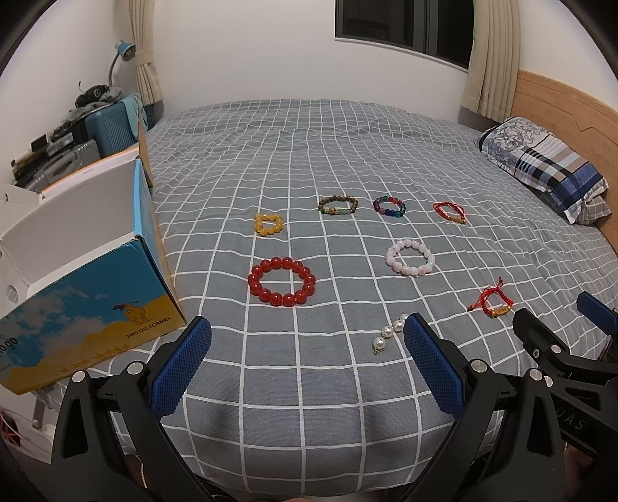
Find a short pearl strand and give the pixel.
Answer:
[387, 334]

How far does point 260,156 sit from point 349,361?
0.568m

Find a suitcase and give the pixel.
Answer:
[112,120]

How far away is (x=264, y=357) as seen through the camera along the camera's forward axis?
7.72 inches

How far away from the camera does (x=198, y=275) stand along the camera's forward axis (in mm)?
261

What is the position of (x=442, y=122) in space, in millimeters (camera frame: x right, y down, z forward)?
(740, -717, 1001)

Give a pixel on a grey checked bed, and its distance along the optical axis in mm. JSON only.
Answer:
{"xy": [309, 386], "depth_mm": 177}

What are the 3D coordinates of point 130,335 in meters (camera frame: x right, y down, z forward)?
(-0.174, 0.080, 0.176)

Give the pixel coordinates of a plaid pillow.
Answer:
[548,166]

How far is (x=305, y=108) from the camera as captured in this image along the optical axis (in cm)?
97.6

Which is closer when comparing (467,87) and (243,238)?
(243,238)

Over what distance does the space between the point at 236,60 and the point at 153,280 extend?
1267 millimetres

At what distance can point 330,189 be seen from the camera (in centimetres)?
43.1

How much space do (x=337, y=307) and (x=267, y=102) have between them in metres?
1.139

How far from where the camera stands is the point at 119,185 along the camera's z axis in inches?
10.69

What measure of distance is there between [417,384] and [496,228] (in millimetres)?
390

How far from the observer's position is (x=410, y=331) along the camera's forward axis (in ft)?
0.335

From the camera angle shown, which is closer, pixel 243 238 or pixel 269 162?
pixel 243 238

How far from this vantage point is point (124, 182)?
0.277 metres

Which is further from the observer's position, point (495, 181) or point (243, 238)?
point (495, 181)

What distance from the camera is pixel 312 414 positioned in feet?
0.519

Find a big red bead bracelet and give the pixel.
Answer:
(282, 287)
